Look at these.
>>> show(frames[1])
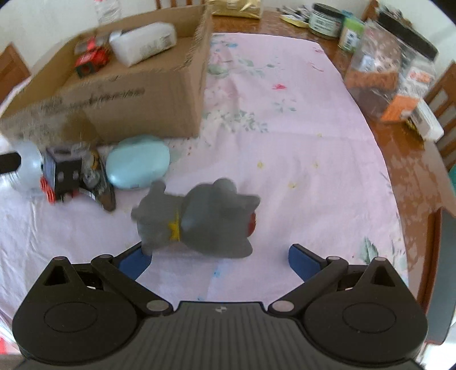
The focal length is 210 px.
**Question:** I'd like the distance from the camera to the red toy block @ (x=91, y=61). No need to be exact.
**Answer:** 9 inches

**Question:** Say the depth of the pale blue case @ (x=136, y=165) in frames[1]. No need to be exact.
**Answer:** 6 inches

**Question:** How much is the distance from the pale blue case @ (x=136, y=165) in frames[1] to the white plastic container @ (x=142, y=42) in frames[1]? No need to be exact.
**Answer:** 8 inches

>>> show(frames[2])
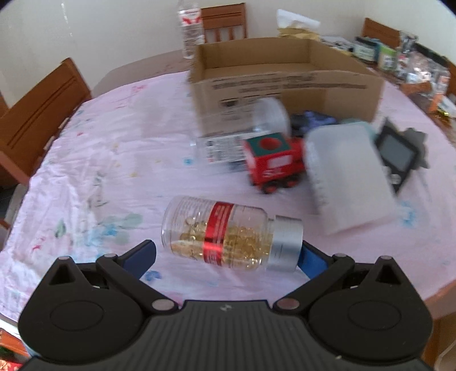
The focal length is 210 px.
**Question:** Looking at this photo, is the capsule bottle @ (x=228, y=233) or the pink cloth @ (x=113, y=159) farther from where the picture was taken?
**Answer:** the pink cloth

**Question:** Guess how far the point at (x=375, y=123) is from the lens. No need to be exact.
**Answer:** 10 inches

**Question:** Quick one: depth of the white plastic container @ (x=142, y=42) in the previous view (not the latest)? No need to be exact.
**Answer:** 9 inches

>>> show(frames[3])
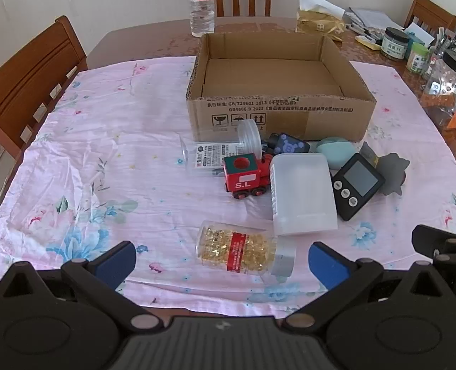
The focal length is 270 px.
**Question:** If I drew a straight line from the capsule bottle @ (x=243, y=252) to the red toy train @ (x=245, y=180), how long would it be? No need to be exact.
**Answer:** 3 inches

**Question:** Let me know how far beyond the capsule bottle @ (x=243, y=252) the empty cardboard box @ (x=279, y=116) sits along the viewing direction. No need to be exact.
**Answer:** 4 inches

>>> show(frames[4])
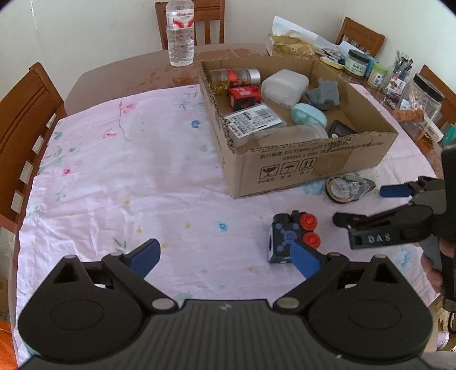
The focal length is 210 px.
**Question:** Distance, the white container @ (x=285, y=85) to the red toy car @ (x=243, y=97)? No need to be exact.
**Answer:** 3 inches

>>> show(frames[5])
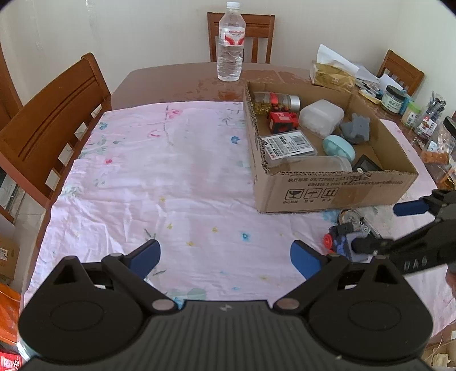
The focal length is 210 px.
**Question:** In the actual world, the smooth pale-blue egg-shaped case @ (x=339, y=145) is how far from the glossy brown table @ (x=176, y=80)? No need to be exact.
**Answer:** 18 inches

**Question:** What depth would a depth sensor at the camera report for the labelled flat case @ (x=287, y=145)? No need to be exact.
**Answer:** 12 inches

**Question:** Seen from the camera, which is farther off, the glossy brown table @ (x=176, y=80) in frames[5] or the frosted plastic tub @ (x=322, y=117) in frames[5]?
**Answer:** the glossy brown table

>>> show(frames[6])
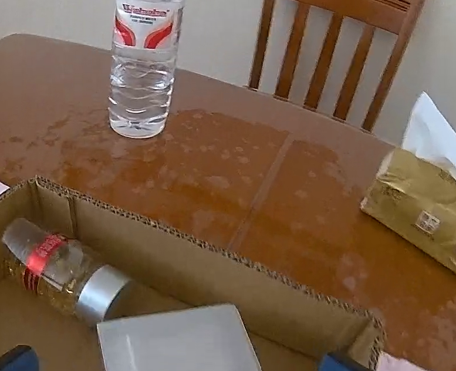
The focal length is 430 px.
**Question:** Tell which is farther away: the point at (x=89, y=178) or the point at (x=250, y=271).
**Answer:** the point at (x=89, y=178)

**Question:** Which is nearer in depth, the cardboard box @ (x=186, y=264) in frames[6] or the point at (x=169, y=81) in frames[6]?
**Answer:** the cardboard box @ (x=186, y=264) in frames[6]

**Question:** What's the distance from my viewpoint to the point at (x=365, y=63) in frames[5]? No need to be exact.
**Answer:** 44 inches

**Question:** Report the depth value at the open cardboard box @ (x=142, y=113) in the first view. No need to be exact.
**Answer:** 6 inches

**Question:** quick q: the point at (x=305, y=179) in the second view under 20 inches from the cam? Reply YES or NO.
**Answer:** YES

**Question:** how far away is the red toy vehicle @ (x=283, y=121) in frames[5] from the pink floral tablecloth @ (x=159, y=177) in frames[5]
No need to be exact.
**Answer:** 8 inches

